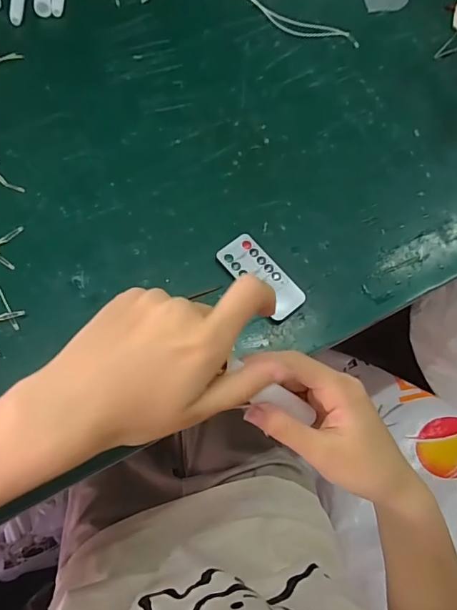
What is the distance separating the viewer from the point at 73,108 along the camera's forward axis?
1.506ft

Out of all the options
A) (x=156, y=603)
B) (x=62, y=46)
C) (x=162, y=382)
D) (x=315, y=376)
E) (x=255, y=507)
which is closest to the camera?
(x=162, y=382)

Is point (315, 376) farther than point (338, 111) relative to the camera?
No

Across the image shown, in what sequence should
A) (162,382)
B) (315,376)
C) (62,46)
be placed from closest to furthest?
(162,382) < (315,376) < (62,46)

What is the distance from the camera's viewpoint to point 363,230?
44.3 cm

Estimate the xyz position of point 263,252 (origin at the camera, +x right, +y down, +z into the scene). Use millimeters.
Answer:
(31, -46, 412)

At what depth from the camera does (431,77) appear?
535 mm

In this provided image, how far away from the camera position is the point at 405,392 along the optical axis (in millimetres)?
686

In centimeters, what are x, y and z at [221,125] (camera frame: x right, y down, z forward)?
(-1.0, -18.1, 47.1)

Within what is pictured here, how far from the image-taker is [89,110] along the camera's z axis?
1.506ft

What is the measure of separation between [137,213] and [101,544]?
0.415 meters

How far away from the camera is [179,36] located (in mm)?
510

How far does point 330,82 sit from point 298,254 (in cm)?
21.5

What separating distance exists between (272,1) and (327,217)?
288 mm

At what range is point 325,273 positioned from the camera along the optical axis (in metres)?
0.418

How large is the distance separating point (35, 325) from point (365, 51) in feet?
1.553

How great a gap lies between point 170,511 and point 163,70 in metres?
0.516

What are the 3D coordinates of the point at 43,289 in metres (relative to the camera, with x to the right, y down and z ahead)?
(-0.163, -0.013, 0.381)

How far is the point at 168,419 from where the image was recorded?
0.710 ft

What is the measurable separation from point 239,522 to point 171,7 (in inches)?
23.43

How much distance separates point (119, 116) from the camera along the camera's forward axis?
46.0 cm

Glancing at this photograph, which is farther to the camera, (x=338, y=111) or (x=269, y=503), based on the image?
(x=269, y=503)
